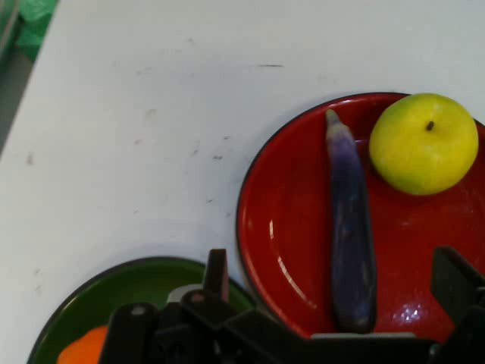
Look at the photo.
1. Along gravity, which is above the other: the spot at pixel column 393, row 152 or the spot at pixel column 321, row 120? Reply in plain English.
The one that's higher is the spot at pixel column 393, row 152.
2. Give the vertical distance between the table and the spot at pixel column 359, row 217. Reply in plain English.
Relative to the table, the height of the spot at pixel column 359, row 217 is 39 mm.
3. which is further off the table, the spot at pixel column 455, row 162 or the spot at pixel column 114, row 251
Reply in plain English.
The one that's higher is the spot at pixel column 455, row 162.
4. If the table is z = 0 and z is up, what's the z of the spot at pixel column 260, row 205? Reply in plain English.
Relative to the table, the height of the spot at pixel column 260, row 205 is 22 mm.
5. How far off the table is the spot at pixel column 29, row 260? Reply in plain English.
The spot at pixel column 29, row 260 is 0 mm above the table.
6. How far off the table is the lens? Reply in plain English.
The lens's height over the table is 408 mm.
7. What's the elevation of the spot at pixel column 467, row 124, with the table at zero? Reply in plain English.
Relative to the table, the height of the spot at pixel column 467, row 124 is 69 mm.
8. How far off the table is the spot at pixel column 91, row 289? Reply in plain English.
Relative to the table, the height of the spot at pixel column 91, row 289 is 29 mm.
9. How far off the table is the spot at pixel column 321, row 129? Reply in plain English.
Measured up from the table, the spot at pixel column 321, row 129 is at 24 mm.
